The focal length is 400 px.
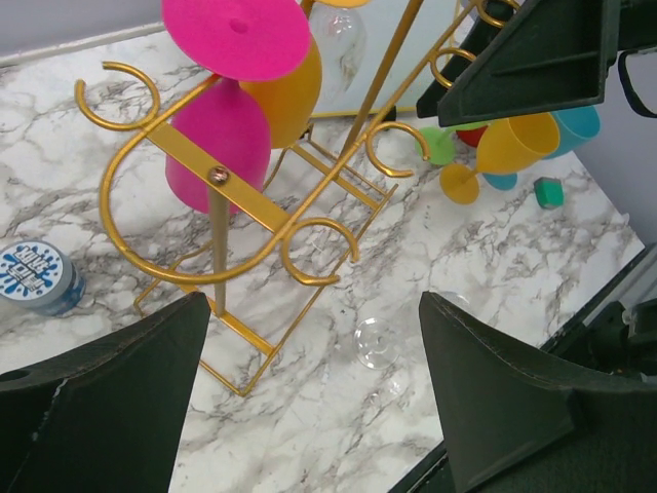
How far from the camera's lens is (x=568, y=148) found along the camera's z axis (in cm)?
57.3

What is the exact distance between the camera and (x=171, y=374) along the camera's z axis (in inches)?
4.52

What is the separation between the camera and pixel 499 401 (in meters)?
0.081

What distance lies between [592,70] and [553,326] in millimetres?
530

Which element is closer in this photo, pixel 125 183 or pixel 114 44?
pixel 125 183

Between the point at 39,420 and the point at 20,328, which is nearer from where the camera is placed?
the point at 39,420

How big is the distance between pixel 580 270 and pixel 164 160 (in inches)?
27.06

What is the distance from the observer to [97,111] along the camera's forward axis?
0.528 m

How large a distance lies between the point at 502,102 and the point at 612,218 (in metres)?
0.693

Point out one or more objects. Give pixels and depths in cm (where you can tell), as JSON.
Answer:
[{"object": "rack", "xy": [231, 195], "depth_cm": 18.2}, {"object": "clear glass", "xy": [338, 36]}]

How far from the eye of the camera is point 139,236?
493 mm

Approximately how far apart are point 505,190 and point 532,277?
0.516ft

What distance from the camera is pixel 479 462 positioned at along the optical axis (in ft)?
0.301

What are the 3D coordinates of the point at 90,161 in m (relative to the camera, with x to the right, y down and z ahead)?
(-0.305, -0.114, 0.504)

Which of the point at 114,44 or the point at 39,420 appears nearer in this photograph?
the point at 39,420

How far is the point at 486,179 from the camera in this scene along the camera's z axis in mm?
691

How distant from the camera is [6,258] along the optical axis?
0.382 m

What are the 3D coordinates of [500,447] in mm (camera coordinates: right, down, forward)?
(34, 39, 80)
